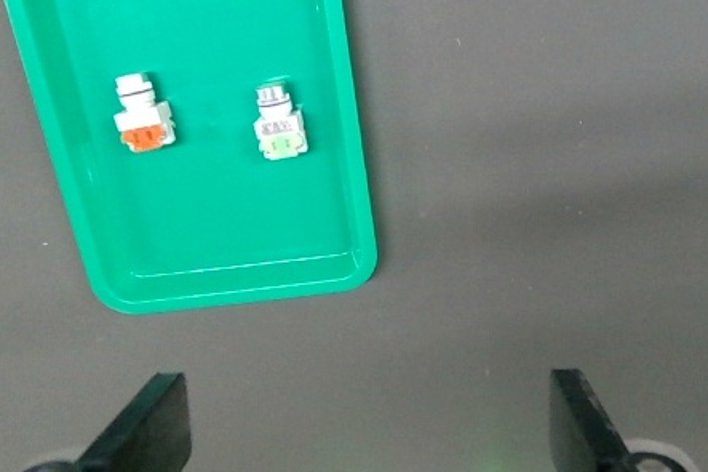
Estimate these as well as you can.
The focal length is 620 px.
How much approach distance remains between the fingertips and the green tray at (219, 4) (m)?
about 0.370 m
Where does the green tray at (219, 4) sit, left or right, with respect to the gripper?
left
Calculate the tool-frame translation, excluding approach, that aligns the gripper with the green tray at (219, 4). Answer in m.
0.150 m left and 0.176 m up
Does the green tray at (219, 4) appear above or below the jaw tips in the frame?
above
